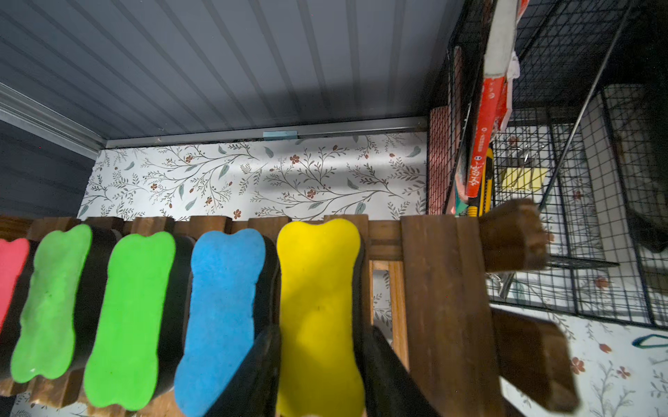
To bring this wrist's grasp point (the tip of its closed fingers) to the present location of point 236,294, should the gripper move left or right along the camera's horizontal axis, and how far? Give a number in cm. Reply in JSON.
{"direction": "left", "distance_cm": 3.9}

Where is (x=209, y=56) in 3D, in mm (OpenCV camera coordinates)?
(-167, -203, 345)

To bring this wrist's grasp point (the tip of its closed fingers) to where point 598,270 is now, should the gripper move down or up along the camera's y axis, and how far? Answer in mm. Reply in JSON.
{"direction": "down", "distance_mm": 32}

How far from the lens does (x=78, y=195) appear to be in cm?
56.5

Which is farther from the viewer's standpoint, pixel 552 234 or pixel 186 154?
pixel 186 154

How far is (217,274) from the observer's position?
0.11 metres

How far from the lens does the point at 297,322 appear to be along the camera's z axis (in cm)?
9.5

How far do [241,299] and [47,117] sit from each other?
2.308ft

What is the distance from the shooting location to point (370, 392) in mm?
83

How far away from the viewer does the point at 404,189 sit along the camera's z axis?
0.40 metres

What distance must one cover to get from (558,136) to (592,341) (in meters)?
0.27

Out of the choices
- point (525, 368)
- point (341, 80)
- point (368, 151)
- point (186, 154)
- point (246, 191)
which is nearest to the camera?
point (525, 368)

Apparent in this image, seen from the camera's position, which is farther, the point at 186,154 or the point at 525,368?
the point at 186,154

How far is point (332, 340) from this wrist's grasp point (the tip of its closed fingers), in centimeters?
0.5

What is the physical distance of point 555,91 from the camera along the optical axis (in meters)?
0.35

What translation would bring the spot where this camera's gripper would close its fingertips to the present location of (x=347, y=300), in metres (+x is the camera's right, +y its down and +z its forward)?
(0.009, -0.014, 0.001)

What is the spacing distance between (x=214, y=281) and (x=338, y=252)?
5.8 cm

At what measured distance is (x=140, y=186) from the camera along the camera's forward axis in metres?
0.52

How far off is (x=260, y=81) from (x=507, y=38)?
1.058 feet

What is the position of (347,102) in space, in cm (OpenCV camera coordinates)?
(4.2, -16.8, 41.3)

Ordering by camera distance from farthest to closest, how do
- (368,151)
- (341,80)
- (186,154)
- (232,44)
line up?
(186,154) > (368,151) > (341,80) > (232,44)

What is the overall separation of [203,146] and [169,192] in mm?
115

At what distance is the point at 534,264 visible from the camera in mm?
78

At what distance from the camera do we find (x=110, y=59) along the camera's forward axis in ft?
1.19

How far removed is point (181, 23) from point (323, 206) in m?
0.31

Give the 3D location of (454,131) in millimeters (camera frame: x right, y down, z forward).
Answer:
(157, -81, 280)

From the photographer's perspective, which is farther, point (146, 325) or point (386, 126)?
point (386, 126)
